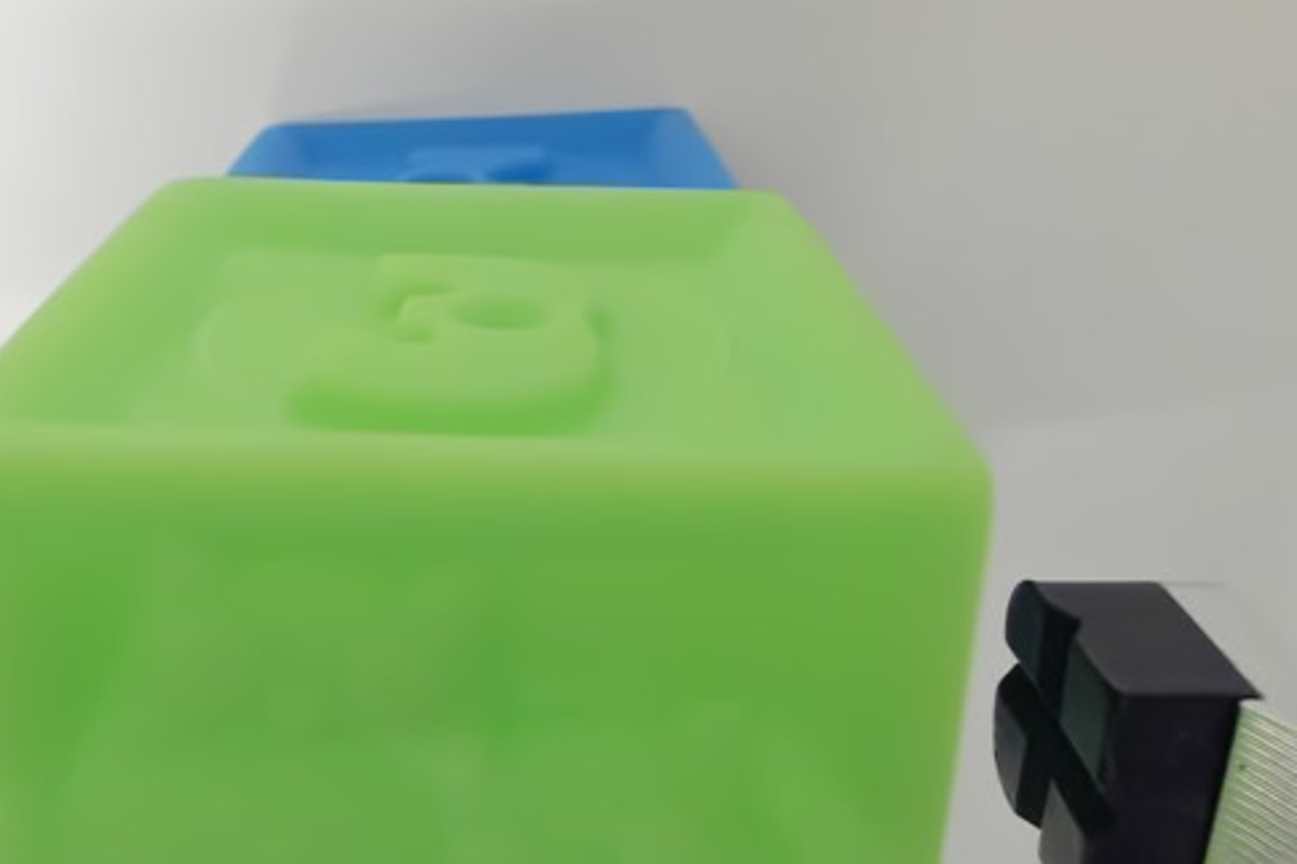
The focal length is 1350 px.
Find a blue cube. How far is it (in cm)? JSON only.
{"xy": [589, 148], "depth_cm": 15.9}
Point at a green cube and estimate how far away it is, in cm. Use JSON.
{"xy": [394, 536], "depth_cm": 7.3}
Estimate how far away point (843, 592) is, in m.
0.075
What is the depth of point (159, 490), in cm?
7.1
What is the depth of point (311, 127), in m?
0.171
